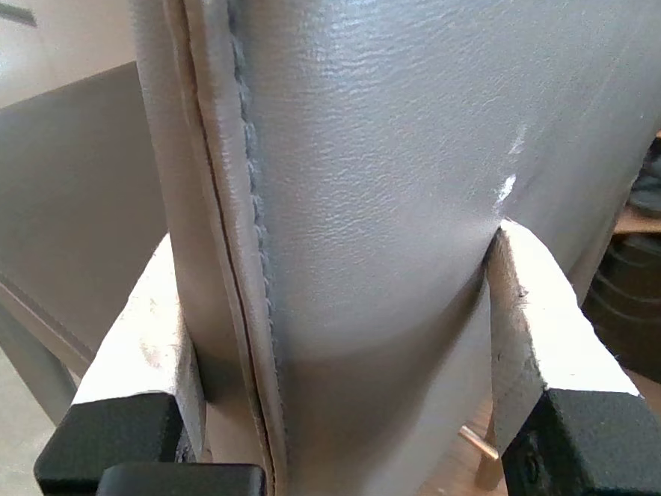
- what is distance of the spot at pixel x=591, y=492 to the camera
Answer in centimetres.
- 6.6 cm.
- Of the spot at pixel x=13, y=78 and the spot at pixel x=60, y=72, which sits deeper in the scene?
- The spot at pixel x=13, y=78.
- Let me know the depth of the spot at pixel x=348, y=476. Answer in centimetres.
- 11.7 cm.
- which is nearer, the spot at pixel x=69, y=28 or the spot at pixel x=37, y=65
- The spot at pixel x=69, y=28.
